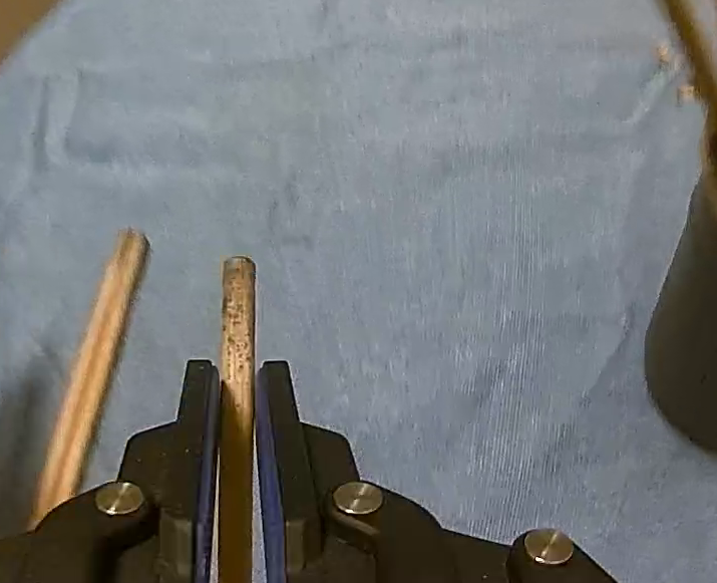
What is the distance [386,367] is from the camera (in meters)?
0.23

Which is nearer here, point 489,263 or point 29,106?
point 489,263

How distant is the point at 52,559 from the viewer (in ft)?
0.20

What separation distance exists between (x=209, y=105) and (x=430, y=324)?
0.20 metres

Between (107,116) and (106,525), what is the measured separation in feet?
1.12

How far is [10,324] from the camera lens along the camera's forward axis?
265 millimetres

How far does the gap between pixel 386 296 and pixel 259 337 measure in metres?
0.05

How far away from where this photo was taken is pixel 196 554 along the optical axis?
0.07 metres

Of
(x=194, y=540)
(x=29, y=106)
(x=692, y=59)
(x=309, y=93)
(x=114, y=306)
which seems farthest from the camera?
(x=29, y=106)

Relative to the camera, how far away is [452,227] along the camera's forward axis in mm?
265

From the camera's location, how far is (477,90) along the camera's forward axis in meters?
0.32

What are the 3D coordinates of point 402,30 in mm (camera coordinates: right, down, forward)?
(32, -161, 363)

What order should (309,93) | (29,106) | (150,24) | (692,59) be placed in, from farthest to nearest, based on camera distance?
1. (150,24)
2. (29,106)
3. (309,93)
4. (692,59)

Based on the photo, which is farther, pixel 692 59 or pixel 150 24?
pixel 150 24

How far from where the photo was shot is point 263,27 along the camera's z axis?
0.39m

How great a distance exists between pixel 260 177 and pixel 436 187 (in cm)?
8.8

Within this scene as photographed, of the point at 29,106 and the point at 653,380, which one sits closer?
the point at 653,380

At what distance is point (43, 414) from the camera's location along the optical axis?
0.765 feet

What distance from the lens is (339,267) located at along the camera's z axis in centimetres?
26.1

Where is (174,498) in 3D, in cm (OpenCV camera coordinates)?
(-2.4, 2.9, 7.9)

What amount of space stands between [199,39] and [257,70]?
7.4 centimetres

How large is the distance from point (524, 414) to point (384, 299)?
74mm

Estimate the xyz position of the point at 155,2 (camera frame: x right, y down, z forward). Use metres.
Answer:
(-0.161, -0.238, 0.449)
